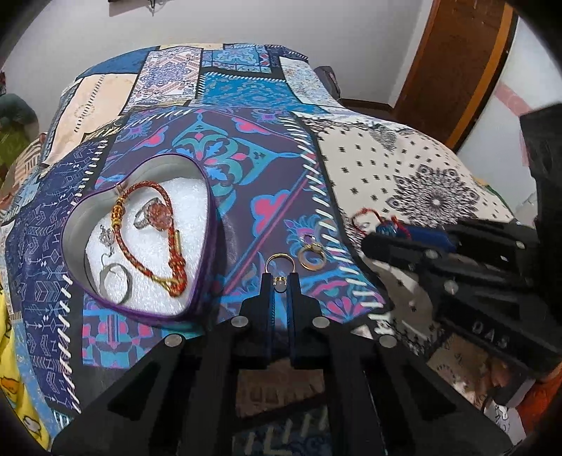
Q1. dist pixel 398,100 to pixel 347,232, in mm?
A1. about 2162 millimeters

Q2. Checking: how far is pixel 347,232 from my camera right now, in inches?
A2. about 6.7 inches

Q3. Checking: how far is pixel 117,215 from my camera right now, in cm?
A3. about 9.7 centimeters

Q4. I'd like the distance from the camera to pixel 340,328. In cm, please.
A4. about 7.5 centimeters

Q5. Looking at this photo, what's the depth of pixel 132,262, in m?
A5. about 0.085 meters

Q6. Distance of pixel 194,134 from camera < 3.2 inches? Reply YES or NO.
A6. NO

